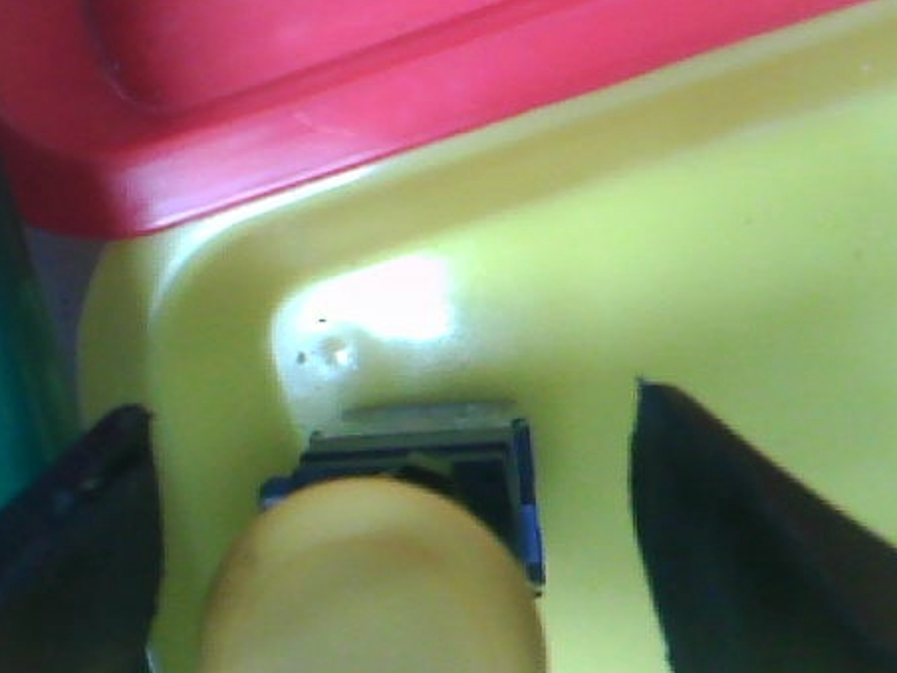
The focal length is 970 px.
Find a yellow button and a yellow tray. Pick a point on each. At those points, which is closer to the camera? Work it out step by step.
Yellow button: pixel (366, 594), depth: about 10.3 cm
Yellow tray: pixel (776, 227), depth: about 17.5 cm
Comparison: 10.3 < 17.5
Answer: yellow button
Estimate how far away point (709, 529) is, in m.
0.09
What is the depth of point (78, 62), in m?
0.18
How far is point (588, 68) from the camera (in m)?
0.15
